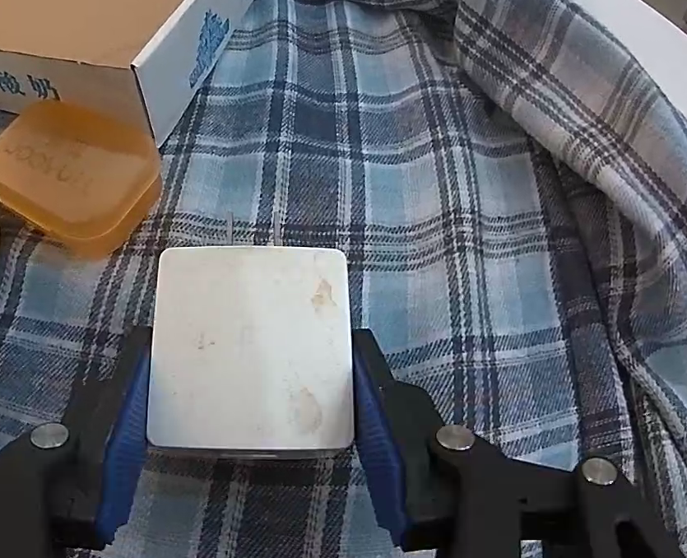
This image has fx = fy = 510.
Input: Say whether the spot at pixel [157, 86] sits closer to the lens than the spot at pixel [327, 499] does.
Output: No
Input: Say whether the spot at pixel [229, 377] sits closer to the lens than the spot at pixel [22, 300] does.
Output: Yes
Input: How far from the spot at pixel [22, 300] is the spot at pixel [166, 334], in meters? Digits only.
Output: 0.062
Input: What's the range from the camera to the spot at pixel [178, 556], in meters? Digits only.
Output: 0.106
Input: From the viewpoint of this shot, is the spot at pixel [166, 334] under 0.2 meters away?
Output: Yes
